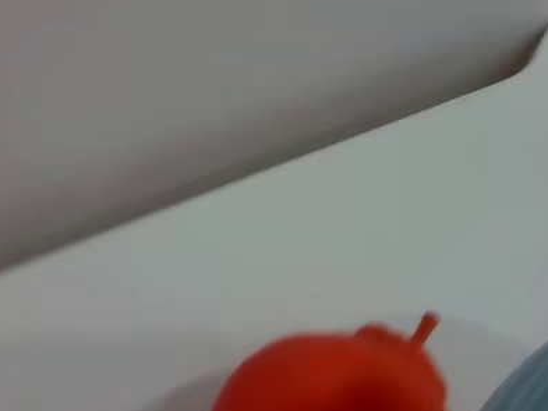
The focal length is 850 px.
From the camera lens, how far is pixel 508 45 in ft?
1.520

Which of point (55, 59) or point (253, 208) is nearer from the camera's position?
point (55, 59)

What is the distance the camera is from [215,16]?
322 millimetres

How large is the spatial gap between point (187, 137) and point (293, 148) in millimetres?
69

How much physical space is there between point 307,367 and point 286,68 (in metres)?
0.150

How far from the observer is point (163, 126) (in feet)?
1.180

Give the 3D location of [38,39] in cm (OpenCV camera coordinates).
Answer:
(-8.0, -5.7, 28.5)

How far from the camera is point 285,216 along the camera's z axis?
1.217 ft

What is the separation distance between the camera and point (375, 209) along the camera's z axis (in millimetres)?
380

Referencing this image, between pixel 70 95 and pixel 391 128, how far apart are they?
0.162 m

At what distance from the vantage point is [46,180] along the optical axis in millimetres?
347

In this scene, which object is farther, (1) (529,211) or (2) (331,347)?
(1) (529,211)

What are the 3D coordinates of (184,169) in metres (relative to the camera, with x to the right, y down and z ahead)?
(-0.041, -0.017, 0.390)

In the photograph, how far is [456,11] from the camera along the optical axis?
0.408 m

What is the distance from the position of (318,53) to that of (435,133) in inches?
2.92

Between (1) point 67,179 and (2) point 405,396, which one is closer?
(2) point 405,396

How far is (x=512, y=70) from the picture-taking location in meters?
0.489

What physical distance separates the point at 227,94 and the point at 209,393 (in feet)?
0.418

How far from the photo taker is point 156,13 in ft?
0.999

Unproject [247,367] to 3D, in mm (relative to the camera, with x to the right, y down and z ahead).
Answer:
(-9, 53, 280)

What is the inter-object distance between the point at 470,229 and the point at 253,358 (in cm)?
14.3
